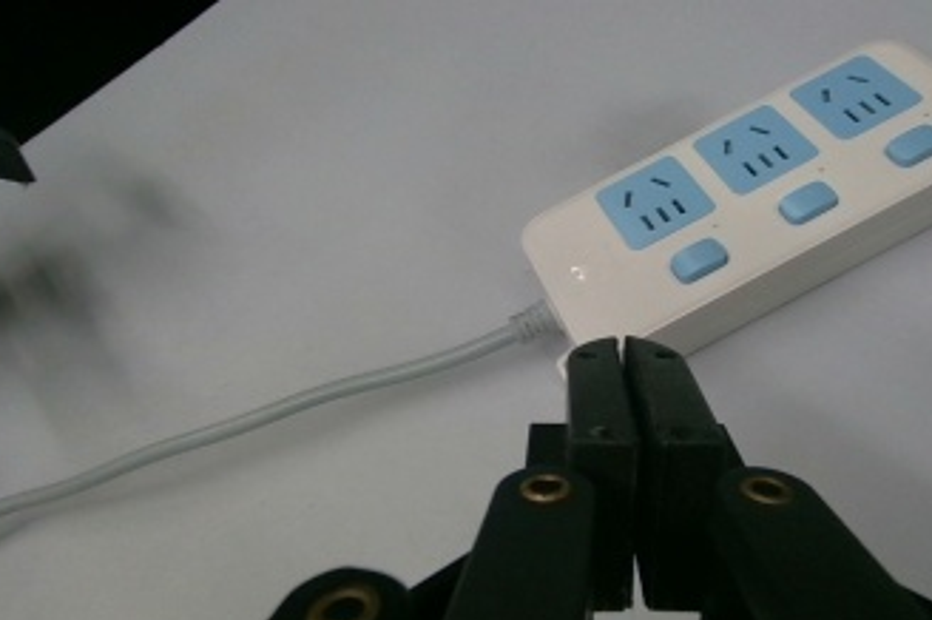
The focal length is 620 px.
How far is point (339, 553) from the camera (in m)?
0.224
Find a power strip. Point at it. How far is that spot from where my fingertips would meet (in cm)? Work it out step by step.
Where the fingertips would meet: at (604, 388), depth ≈ 11.2 cm
Power strip: at (822, 174), depth ≈ 20.9 cm
Ahead = object depth − fingertip depth = 20.9 − 11.2 = 9.7 cm
Right of the fingertips ≈ 8.2 cm
Down from the fingertips ≈ -6.6 cm
Total distance = √(ahead² + right² + down²) = √(9.7² + 8.2² + (-6.6)²) = 14.3 cm
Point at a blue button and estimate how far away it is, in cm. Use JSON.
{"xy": [919, 143], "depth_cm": 20.4}
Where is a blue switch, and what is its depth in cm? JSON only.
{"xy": [700, 260], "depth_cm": 20.4}
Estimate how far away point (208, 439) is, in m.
0.239
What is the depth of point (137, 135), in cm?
41.4
